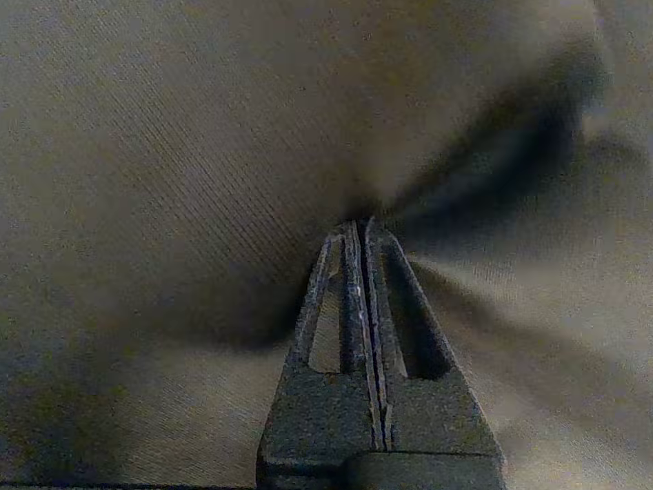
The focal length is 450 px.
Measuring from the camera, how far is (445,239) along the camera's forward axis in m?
0.15

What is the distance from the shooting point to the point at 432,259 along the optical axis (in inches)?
5.94

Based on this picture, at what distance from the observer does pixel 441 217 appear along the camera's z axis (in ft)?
0.49

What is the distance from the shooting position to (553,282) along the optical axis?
15.9 centimetres

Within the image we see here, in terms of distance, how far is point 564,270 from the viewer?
159mm
